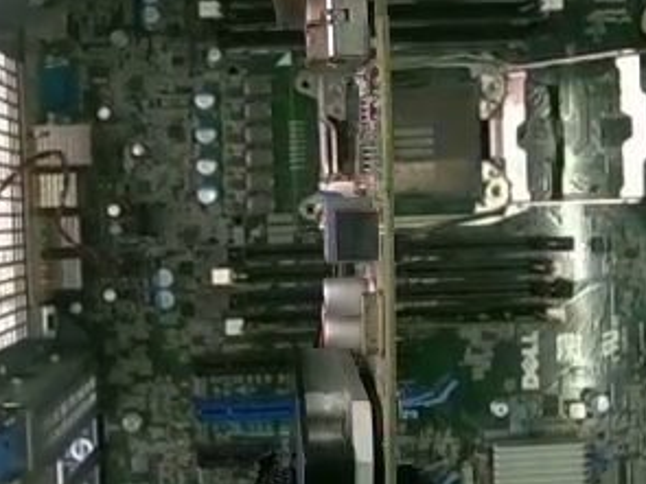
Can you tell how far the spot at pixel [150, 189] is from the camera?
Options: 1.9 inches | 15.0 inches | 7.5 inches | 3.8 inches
15.0 inches
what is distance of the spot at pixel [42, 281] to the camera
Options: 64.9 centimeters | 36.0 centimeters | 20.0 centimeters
36.0 centimeters
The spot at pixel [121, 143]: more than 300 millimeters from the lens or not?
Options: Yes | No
Yes
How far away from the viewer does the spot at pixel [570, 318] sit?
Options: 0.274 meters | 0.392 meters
0.392 meters
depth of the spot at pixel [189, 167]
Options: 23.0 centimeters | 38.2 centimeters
38.2 centimeters
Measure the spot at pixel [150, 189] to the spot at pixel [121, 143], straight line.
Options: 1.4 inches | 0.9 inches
0.9 inches
